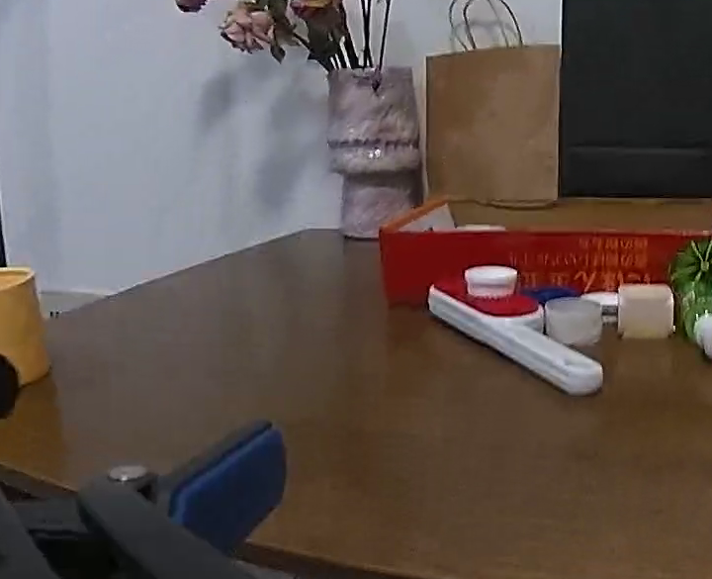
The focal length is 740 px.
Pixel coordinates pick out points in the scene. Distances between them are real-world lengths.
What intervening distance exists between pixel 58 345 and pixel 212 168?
70.8 centimetres

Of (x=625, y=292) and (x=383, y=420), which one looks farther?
(x=625, y=292)

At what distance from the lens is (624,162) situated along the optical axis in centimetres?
84.7

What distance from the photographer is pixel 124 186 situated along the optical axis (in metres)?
1.402

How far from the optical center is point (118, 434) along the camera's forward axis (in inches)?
17.34

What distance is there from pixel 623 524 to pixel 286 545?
0.146 m

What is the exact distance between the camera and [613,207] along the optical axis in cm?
79.3

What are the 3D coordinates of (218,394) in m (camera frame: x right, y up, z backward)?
(-0.095, -0.070, -0.493)

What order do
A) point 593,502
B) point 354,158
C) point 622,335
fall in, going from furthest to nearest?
point 354,158 > point 622,335 > point 593,502

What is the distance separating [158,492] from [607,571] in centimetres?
21.9

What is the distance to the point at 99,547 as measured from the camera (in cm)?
8.5

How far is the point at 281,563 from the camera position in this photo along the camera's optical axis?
307 millimetres

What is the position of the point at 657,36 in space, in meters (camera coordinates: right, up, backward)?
(0.352, 0.307, -0.794)

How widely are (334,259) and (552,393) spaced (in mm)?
494

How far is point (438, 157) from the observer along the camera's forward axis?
102.5 centimetres

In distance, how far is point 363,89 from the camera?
98.0 centimetres

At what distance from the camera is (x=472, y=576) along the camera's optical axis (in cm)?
27.2

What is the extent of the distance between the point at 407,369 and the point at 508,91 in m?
0.564

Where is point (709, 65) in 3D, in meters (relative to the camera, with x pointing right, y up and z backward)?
(0.409, 0.267, -0.769)

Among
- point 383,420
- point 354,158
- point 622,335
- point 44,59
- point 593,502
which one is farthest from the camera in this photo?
point 44,59

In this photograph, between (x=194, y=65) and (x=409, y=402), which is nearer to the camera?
(x=409, y=402)

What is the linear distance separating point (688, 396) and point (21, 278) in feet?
1.664
